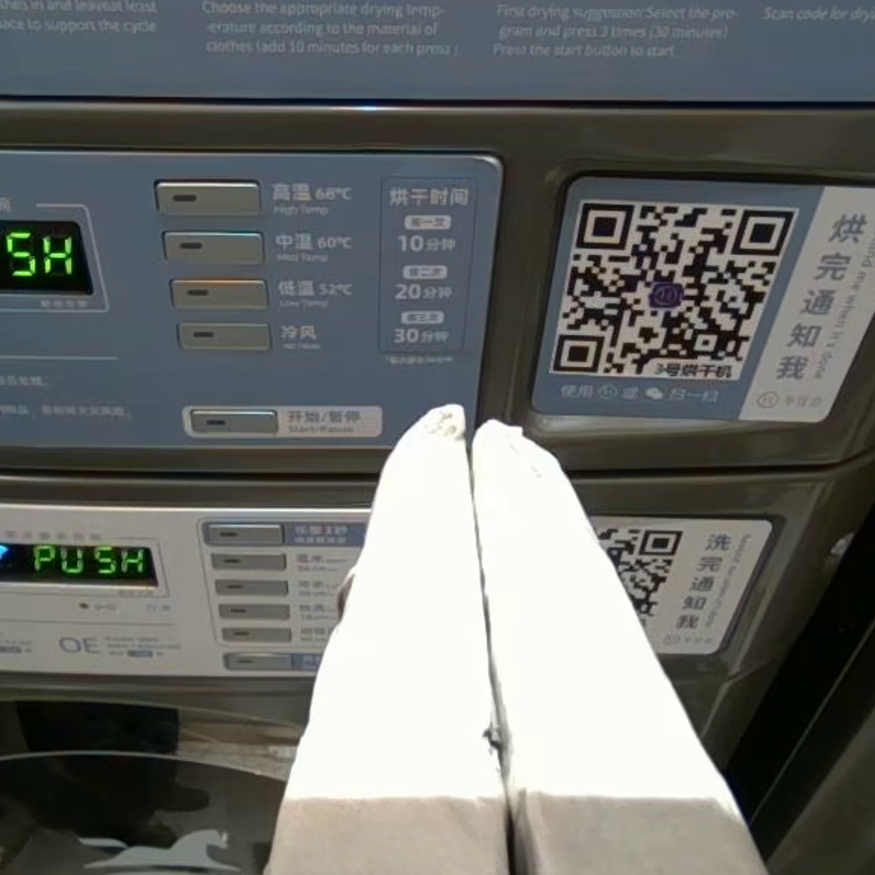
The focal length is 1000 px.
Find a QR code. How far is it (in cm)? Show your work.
Location: (675, 261)
Edge pixels: (565, 284), (770, 296)
Span in pixels = √((770 - 565)² + (296 - 284)²) = 205 px
True span ≈ 6.1 cm
Depth = focal length × true span / span in pixels = 1000 × 6.1 / 205 = 29.8 cm
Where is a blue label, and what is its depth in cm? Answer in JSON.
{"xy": [467, 31], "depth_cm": 23.2}
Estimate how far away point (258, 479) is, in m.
0.340
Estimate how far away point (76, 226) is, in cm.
26.8
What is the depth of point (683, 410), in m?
0.328
